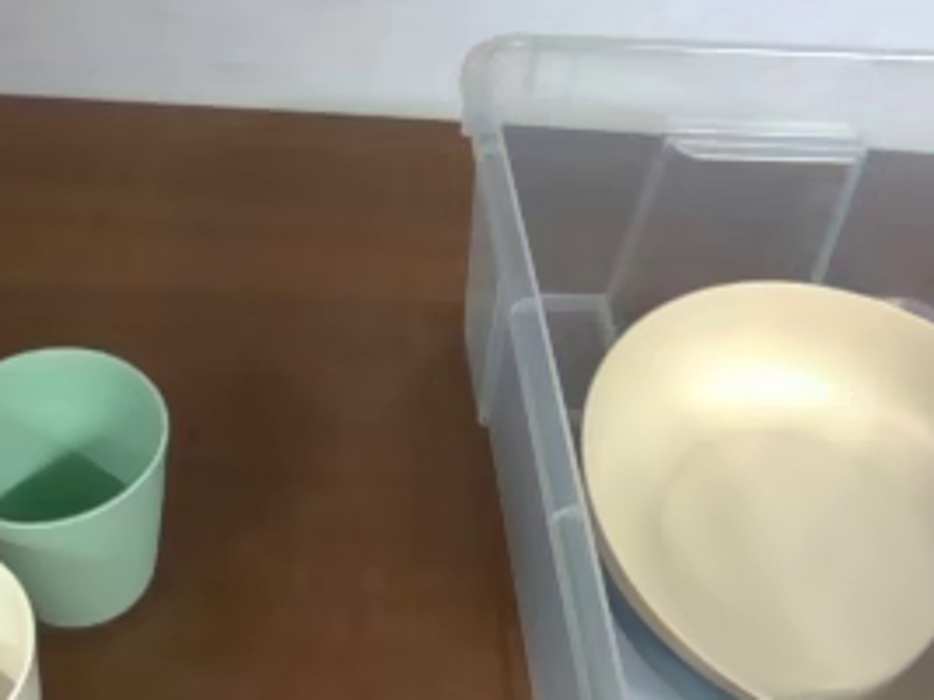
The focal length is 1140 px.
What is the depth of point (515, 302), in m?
0.36
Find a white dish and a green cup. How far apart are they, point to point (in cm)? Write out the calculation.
White dish: at (851, 502), depth ~ 47.7 cm
Green cup: at (50, 432), depth ~ 41.8 cm
Offset in the image plane ~ 32.1 cm
Depth offset = 47.7 - 41.8 = 5.9 cm
Distance = sqrt(offset in the image plane**2 + depth offset**2) = sqrt(32.1**2 + 5.9**2) = 32.6 cm
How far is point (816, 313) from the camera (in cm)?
48.9
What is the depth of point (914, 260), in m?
0.55
